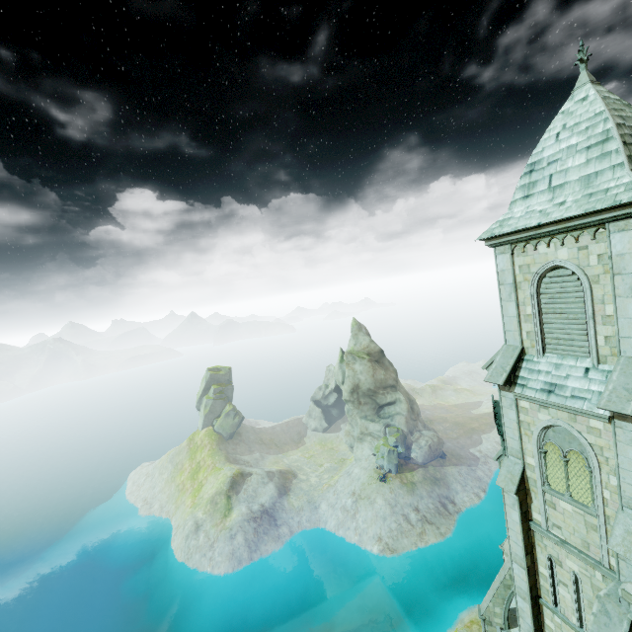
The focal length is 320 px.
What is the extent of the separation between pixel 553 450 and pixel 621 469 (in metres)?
6.46

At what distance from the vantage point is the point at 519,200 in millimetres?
13148

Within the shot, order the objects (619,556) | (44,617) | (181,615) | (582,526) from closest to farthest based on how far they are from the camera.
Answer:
1. (619,556)
2. (582,526)
3. (181,615)
4. (44,617)

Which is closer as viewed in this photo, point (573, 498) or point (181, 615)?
point (573, 498)

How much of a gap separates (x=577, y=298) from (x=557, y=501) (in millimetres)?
8080

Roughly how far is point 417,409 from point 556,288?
6273 cm

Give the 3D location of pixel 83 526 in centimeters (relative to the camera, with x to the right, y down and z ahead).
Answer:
(-5257, 4766, 7144)

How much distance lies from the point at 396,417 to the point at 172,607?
48879 millimetres

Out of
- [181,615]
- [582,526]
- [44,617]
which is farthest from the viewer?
[44,617]

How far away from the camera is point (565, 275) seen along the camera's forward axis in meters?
11.6

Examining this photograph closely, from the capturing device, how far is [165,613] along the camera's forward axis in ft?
160

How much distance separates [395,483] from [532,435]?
164 ft

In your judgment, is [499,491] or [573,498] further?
[499,491]

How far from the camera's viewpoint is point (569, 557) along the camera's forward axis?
12.5 meters

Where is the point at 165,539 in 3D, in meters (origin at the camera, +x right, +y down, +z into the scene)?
(-29.64, 44.02, 62.19)

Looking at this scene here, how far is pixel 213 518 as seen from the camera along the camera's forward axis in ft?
187

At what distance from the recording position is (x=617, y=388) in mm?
9891

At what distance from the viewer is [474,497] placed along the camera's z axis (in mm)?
57094

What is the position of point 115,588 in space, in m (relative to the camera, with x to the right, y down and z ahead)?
(-35.65, 48.27, 56.06)

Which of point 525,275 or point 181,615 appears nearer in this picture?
point 525,275

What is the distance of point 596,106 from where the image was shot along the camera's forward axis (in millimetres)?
11125

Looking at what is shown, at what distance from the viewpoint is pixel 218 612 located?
4572 cm

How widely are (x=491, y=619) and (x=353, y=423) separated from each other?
157ft
